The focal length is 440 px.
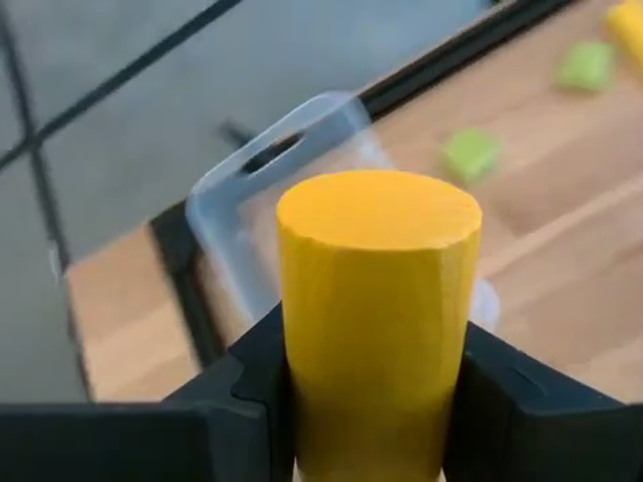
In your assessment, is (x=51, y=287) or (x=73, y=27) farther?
(x=73, y=27)

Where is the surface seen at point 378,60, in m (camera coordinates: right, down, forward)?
(0.173, -0.550, 1.331)

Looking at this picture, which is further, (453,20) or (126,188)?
(126,188)

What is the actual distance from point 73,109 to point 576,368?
75.57 inches

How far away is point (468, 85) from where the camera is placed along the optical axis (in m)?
0.362

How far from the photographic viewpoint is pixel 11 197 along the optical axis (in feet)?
5.487

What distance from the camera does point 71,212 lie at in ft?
5.092

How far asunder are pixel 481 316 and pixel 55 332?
1539 mm

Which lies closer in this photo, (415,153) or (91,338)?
(415,153)

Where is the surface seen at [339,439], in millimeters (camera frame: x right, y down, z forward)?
(3, 33, 71)

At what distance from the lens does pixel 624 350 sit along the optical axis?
28.3 centimetres

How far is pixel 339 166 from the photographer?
37.4 centimetres

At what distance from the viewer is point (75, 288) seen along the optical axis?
0.413m

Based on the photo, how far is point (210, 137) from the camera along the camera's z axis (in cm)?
144.5

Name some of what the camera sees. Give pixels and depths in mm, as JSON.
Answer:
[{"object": "yellow round block", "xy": [379, 308], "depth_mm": 59}]

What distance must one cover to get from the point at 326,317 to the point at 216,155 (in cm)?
142.7

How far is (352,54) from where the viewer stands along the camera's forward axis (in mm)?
1367

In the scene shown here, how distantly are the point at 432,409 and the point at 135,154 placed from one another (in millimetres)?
1640
